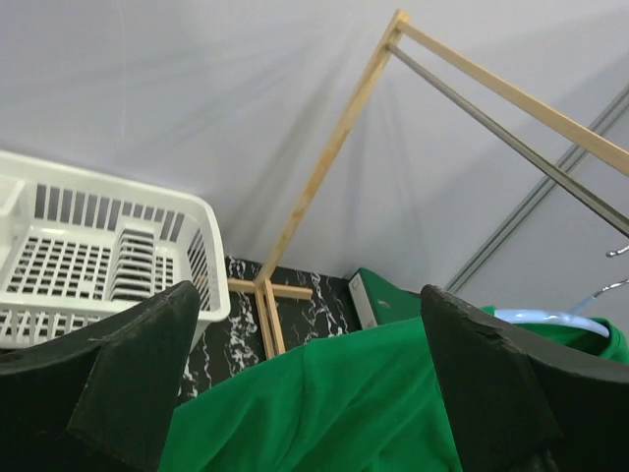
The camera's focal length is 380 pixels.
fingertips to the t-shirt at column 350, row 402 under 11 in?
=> yes
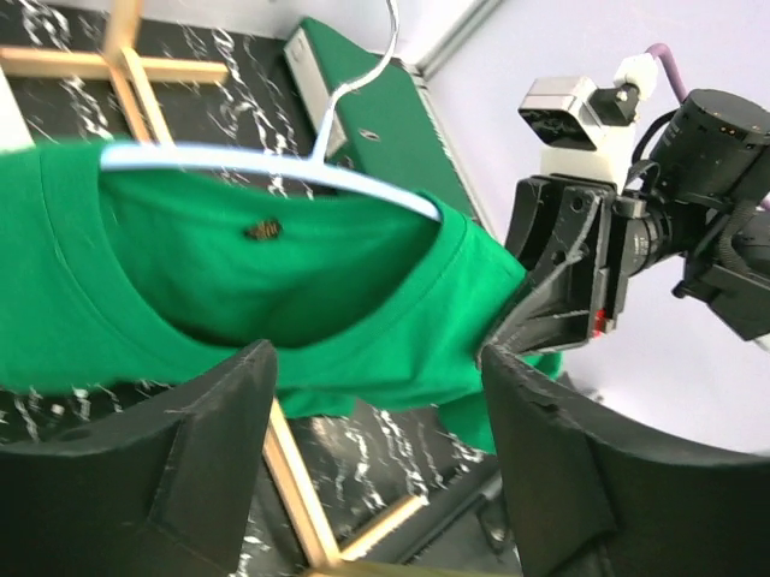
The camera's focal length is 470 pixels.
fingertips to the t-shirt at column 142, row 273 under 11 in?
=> yes
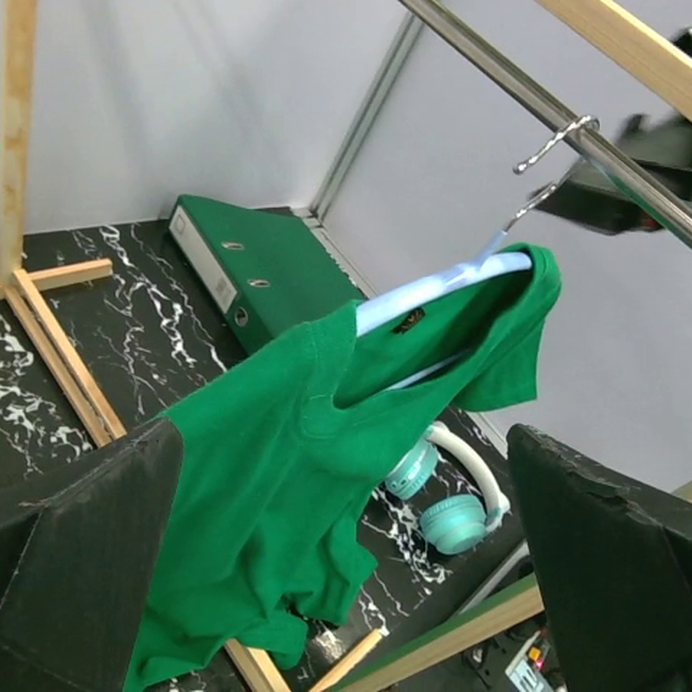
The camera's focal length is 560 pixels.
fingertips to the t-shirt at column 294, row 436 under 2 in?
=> no
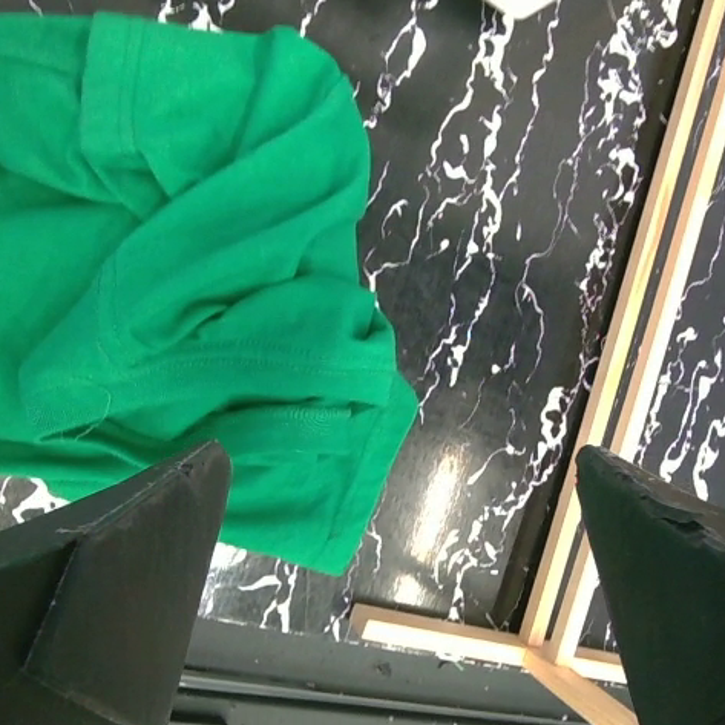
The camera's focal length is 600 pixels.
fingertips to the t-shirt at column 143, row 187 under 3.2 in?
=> no
